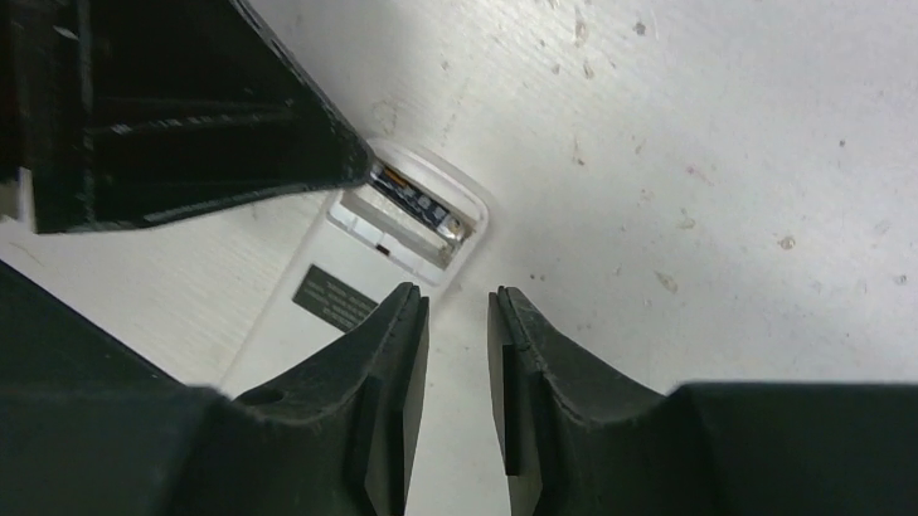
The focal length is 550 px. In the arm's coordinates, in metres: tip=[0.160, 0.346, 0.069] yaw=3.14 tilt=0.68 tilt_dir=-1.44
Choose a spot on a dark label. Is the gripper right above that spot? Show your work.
Dark label: at (324, 296)
Spot straight below the gripper: (474, 246)
Gap right in the picture: about -0.054 m
Gap up in the picture: about -0.017 m
Picture right, in the arm's axes = (cos(yaw), sin(yaw)) = (cos(3.14), sin(3.14)) = (-1.000, 0.002)
Picture up, in the arm's axes = (-sin(yaw), cos(yaw)) = (-0.002, -1.000)
Move = gap right * picture right + gap up * picture up = -0.054 * (-1.000, 0.002) + (-0.017) * (-0.002, -1.000) = (0.054, 0.017) m
Goal = tip + move = (0.160, 0.346) + (0.054, 0.017) = (0.214, 0.363) m
Distance to move = sqrt(0.054^2 + 0.017^2) = 0.057 m
Lined up (within 0.02 m)? 0.057 >= 0.02, so no
